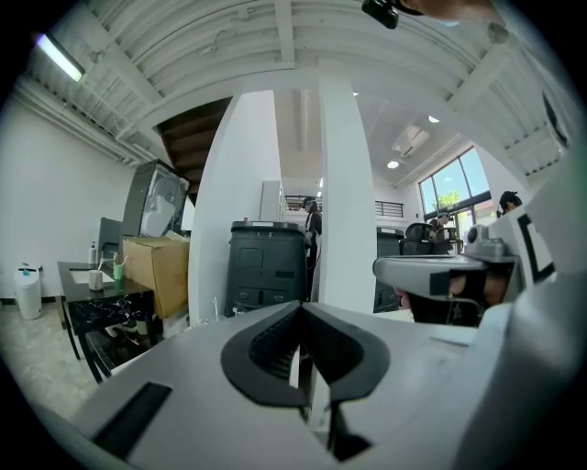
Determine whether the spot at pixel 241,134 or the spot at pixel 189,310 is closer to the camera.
the spot at pixel 189,310

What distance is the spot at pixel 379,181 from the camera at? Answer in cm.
572.9 cm

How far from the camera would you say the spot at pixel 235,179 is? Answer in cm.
118.8 cm

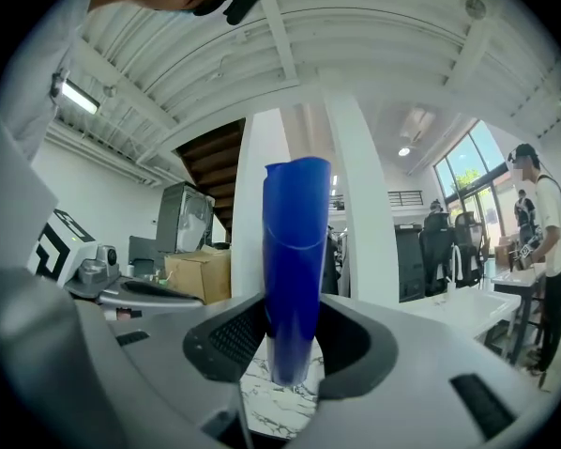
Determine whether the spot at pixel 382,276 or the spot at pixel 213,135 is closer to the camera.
the spot at pixel 382,276

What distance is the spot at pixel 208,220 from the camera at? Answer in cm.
186.8 cm

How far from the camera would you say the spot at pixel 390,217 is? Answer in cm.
59.0 cm

